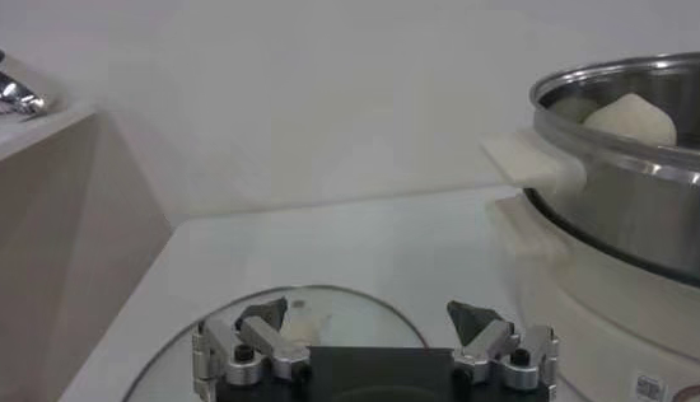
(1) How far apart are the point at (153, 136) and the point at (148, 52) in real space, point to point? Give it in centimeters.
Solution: 12.2 cm or so.
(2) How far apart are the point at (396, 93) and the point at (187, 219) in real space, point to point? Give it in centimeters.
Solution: 39.4 cm or so.
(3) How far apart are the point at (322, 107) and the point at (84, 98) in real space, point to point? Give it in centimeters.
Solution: 34.6 cm or so.
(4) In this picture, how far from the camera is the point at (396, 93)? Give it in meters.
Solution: 0.600 m, roughly.
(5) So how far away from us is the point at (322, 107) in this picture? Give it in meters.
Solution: I'd say 0.610 m.
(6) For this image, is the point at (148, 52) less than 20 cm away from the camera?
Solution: no
